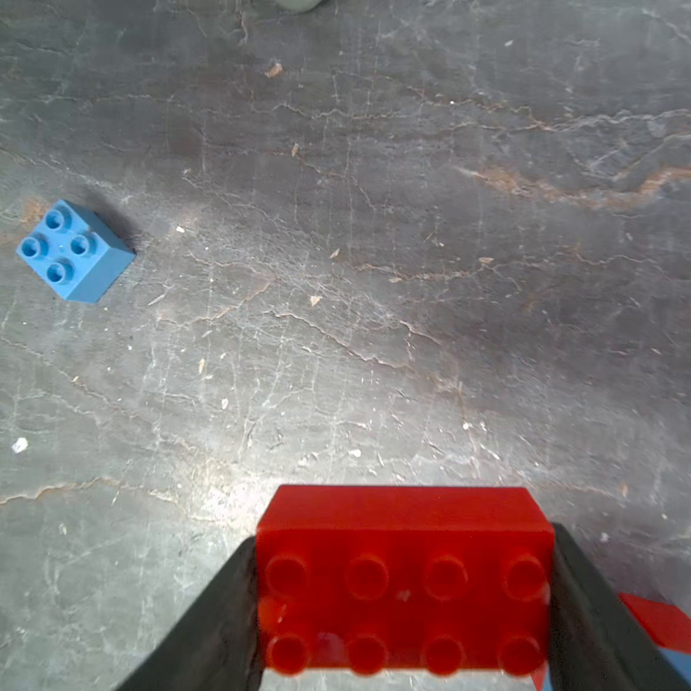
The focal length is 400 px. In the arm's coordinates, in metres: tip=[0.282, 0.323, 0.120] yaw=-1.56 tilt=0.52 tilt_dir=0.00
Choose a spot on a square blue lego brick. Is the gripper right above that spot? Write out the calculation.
Square blue lego brick: at (73, 251)
Going straight down, the gripper lands at: (399, 569)
Gap right in the image: about -0.150 m
Gap up in the image: about 0.094 m
Image right, in the arm's axes = (cos(yaw), sin(yaw)) = (cos(-1.56), sin(-1.56)) = (0.011, -1.000)
Image up, in the arm's axes = (-sin(yaw), cos(yaw)) = (1.000, 0.011)
Move = gap right * image right + gap up * image up = -0.150 * (0.011, -1.000) + 0.094 * (1.000, 0.011) = (0.092, 0.151) m
Target = tip + move = (0.282, 0.323) + (0.092, 0.151) = (0.374, 0.474) m
Length of the move = sqrt(0.092^2 + 0.151^2) = 0.177 m
Lined up (within 0.02 m)? 0.177 >= 0.02, so no
